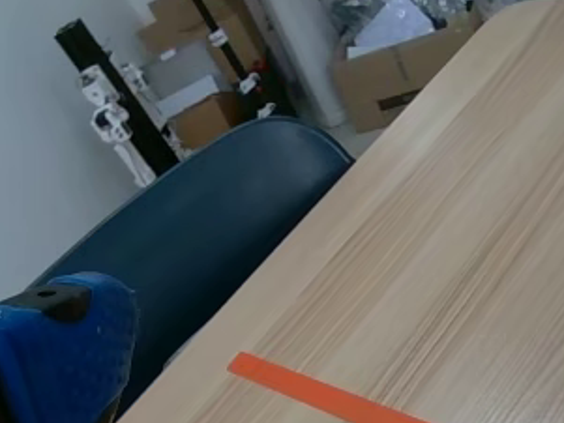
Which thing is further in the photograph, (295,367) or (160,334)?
(160,334)

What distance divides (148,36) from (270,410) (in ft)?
7.24

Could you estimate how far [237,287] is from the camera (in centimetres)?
72.0

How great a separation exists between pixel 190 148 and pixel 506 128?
5.943ft

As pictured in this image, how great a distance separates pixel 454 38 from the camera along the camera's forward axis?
214.6cm

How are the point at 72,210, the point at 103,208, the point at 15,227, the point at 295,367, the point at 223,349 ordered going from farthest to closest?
the point at 103,208, the point at 72,210, the point at 15,227, the point at 223,349, the point at 295,367

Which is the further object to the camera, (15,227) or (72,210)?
(72,210)

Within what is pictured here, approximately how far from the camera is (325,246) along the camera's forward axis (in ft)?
2.09

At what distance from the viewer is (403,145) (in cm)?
71.1

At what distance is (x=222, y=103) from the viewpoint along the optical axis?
233.5cm

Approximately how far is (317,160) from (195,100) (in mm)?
1719

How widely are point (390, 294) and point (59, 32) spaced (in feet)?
4.91

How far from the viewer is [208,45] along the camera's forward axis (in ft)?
8.14

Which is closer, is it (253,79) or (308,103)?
(253,79)

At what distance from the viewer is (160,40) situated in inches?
100.48

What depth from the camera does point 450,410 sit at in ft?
1.40

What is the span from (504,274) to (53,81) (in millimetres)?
1620

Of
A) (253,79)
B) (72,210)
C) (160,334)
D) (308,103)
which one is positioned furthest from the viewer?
(308,103)

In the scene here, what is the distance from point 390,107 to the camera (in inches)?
90.89

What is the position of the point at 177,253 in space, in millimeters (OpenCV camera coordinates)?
(-96, 41, 701)

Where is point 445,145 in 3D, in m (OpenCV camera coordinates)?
(0.149, -0.060, 0.674)

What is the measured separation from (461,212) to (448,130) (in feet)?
0.45

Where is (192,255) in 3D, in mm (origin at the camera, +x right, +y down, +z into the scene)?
(-83, 42, 702)
